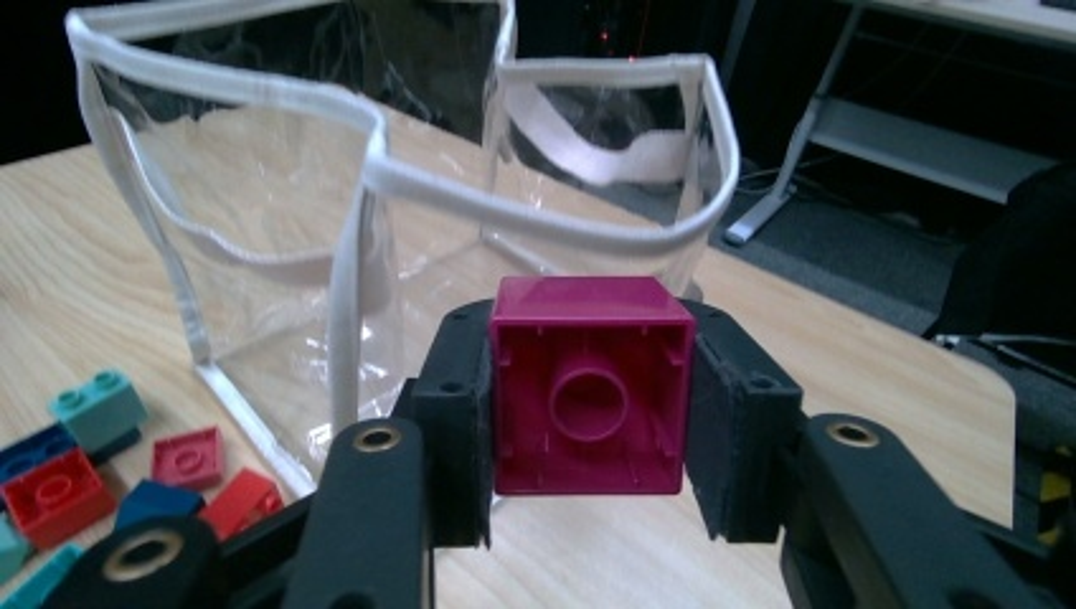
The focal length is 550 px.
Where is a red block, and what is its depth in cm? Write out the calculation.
Position in the image: (57, 498)
Opposite edges: (37, 467), (77, 532)
Apparent span = √((77 − 37)² + (532 − 467)²) = 76 px
True span ≈ 3.7 cm
Depth = focal length × true span / apparent span = 550 × 3.7 / 76 = 26.8 cm
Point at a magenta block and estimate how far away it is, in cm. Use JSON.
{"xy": [592, 336], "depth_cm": 8.3}
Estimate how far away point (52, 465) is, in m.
0.27
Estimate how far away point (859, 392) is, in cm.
38.8
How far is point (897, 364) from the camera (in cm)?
41.5
